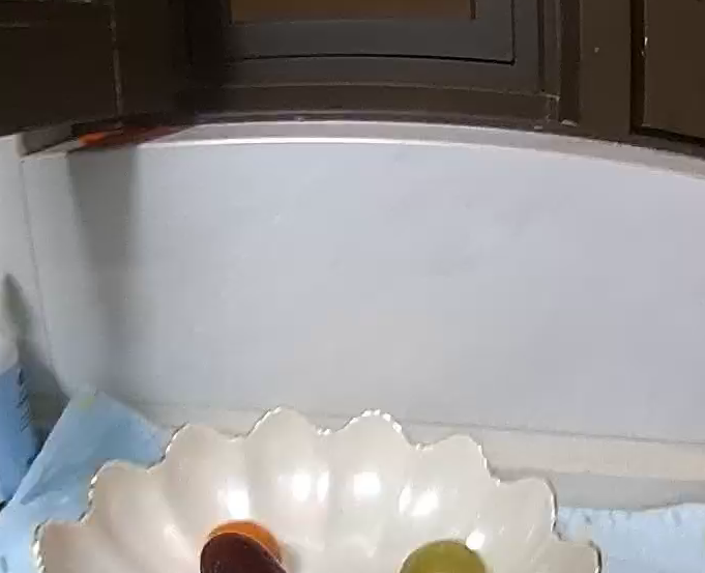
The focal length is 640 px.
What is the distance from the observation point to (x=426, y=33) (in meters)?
0.491

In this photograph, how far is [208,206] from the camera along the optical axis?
0.394 m

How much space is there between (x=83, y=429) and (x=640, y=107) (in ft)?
1.511

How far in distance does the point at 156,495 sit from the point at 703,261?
1.238ft

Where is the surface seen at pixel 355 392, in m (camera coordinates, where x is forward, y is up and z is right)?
(0.424, -0.070, 0.002)

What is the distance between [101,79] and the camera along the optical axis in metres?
0.343

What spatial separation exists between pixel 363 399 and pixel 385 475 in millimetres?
55

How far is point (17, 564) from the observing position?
13.51 inches

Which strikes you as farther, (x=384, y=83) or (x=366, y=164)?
(x=384, y=83)

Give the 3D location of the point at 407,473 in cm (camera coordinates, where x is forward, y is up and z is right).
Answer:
(39.2, -11.6, 3.6)

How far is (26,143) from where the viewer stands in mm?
396

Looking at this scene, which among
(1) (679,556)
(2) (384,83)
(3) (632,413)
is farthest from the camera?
(2) (384,83)

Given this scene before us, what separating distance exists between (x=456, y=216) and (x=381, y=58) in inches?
7.41

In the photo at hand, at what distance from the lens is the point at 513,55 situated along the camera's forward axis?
489 millimetres

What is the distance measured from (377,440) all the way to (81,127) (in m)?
0.308

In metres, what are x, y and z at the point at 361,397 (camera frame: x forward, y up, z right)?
(0.424, -0.074, 0.007)

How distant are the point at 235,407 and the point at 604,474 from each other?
0.868 ft

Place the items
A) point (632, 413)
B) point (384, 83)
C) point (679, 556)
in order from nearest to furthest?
point (679, 556) → point (632, 413) → point (384, 83)

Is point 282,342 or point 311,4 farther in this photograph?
point 311,4

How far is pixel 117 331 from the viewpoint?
0.426 m

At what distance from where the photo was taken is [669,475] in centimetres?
40.5

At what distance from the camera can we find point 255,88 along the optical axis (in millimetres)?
499

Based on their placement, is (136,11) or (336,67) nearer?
(136,11)
